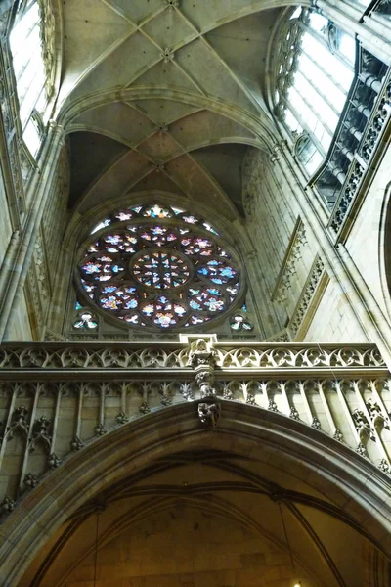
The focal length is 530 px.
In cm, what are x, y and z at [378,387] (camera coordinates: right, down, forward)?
(237, 122, 679)

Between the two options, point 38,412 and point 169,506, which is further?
point 169,506

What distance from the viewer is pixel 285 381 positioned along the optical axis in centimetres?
681

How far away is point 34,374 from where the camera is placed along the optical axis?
6277 millimetres

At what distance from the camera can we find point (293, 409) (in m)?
6.42

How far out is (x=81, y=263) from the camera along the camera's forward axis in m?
13.0

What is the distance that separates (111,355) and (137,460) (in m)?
1.54

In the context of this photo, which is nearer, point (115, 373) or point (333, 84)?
point (115, 373)

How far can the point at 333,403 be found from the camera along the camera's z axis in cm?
661

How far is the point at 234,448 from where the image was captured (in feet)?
21.0

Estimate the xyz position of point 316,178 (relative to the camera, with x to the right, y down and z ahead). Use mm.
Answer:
(2286, -2175, 9953)

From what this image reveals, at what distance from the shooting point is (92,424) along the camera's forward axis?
19.6ft

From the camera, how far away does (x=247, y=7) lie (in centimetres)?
1226

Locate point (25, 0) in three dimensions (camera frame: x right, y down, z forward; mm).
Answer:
(-2871, -4956, 8898)

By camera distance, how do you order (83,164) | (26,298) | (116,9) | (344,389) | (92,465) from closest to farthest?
(92,465)
(344,389)
(26,298)
(116,9)
(83,164)

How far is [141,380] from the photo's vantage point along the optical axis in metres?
6.53

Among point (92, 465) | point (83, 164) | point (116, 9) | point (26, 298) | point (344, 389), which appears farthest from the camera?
point (83, 164)

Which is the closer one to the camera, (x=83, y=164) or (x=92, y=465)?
(x=92, y=465)

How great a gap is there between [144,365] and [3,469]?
213cm

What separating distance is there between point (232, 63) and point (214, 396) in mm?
9991

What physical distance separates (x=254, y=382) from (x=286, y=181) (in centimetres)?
552

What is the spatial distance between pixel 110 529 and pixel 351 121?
7.31m

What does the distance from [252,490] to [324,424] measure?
6.39 ft
